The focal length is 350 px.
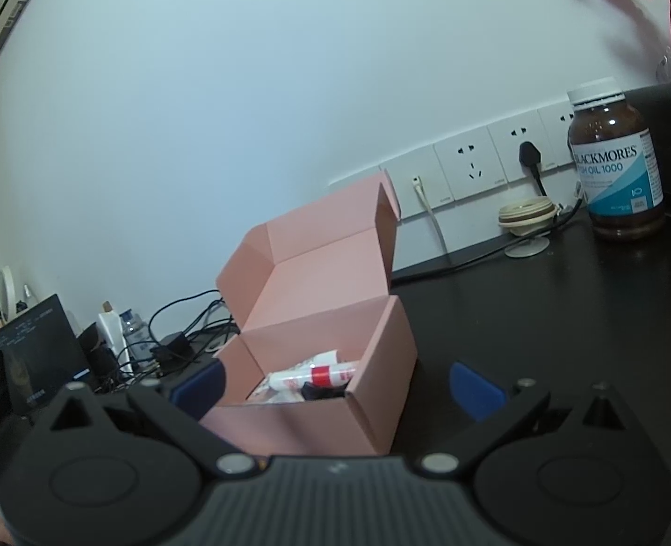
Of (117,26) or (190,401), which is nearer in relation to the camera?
(190,401)

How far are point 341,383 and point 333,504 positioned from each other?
218 millimetres

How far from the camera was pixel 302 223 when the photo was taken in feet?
1.311

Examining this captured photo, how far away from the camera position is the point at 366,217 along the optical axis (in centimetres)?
35.6

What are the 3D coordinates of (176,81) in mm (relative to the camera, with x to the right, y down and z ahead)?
(-294, -356, 521)

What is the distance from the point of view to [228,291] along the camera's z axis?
1.111 ft

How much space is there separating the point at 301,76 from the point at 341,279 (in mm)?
351

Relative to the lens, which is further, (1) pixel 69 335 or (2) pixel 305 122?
(1) pixel 69 335

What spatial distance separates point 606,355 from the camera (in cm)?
16.3

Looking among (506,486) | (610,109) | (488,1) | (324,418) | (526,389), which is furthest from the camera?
(488,1)

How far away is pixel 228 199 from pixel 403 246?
304 millimetres

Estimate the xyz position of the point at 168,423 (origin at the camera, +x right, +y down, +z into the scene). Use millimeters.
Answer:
(-37, 33, 66)

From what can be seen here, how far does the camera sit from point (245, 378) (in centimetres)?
32.4

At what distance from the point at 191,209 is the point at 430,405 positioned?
0.548m

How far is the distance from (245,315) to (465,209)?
331 mm

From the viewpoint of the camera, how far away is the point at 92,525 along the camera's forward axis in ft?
0.101

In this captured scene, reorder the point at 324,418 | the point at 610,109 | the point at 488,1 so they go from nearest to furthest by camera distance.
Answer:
the point at 324,418, the point at 610,109, the point at 488,1

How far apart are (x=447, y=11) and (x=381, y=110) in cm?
19.4

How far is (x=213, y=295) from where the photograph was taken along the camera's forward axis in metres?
0.644

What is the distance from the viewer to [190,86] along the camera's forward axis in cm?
51.8

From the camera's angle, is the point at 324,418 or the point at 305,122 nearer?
the point at 324,418

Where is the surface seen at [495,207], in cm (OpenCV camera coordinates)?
(22.8, -9.4, 45.0)

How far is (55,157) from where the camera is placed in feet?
2.184
